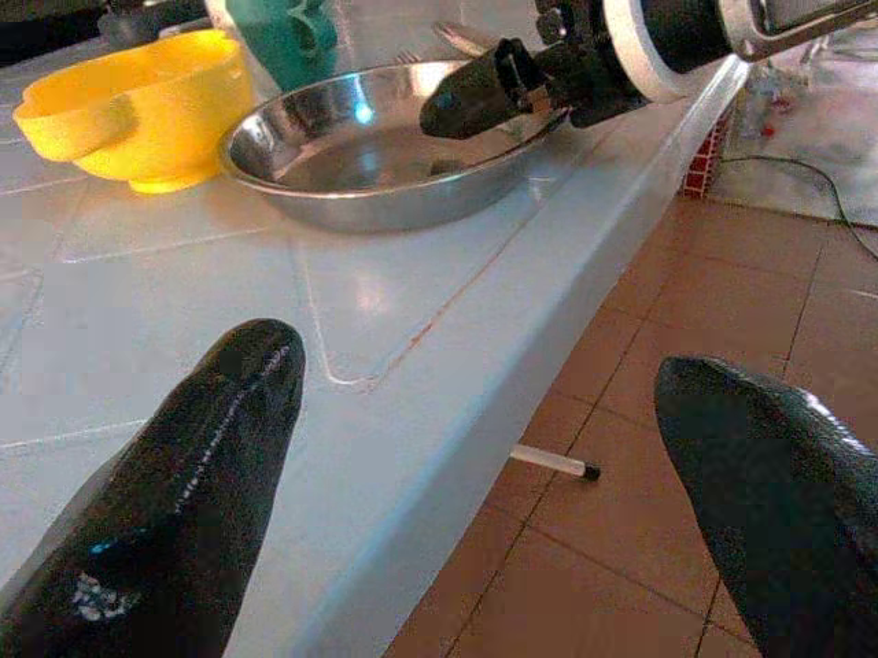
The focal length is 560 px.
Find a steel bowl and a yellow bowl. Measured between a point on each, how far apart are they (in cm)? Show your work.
Steel bowl: pixel (336, 151), depth: about 30.6 cm
Yellow bowl: pixel (141, 115), depth: about 26.0 cm
Gap in the image plane: about 8.4 cm
Depth gap = 30.6 - 26.0 = 4.6 cm
Distance = sqrt(gap in the image plane^2 + depth gap^2) = sqrt(8.4^2 + 4.6^2) = 9.6 cm
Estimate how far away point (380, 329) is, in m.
0.189
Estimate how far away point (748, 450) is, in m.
0.076
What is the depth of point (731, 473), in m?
0.079
